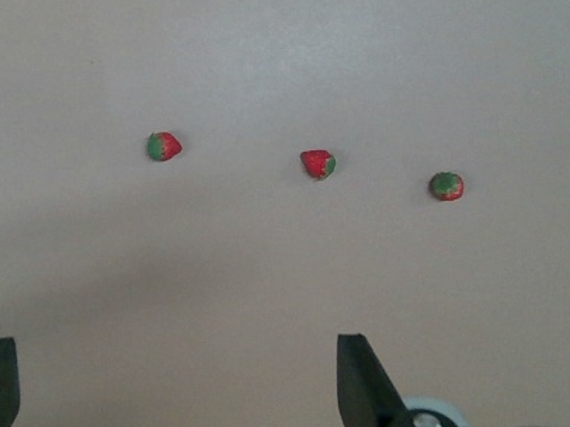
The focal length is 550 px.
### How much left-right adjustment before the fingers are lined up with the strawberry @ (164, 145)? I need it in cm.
left 3.9 centimeters

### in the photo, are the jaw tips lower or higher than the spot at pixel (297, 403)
higher

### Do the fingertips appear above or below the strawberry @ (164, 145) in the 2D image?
below

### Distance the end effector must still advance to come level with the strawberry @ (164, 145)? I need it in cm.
43.8 centimeters

